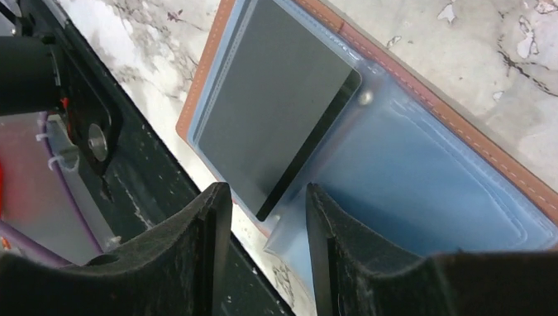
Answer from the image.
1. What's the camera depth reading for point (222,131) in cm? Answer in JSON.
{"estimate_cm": 17.2}
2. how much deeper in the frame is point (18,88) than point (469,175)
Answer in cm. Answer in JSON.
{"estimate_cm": 16.3}
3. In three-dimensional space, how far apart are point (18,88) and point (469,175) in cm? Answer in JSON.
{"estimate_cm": 30.6}
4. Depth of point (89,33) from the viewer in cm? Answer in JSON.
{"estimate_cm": 26.6}
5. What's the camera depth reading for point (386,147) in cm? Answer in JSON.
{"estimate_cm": 11.9}
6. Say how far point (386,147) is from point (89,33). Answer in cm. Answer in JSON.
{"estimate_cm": 24.9}
